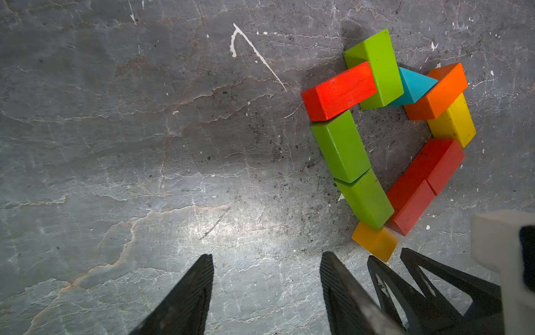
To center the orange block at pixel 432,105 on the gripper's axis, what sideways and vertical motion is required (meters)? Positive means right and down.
(+0.176, -0.048)

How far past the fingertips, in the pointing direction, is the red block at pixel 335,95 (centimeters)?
10.8

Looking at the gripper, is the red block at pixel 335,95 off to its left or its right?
right

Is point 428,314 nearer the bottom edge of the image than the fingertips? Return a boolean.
true

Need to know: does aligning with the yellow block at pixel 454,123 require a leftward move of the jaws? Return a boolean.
false

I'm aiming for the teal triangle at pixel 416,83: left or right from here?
right

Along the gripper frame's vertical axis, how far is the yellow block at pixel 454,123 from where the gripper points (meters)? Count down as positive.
-0.027

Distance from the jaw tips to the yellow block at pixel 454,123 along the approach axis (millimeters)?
148

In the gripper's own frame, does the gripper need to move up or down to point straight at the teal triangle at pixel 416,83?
up

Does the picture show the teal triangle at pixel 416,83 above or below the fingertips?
above

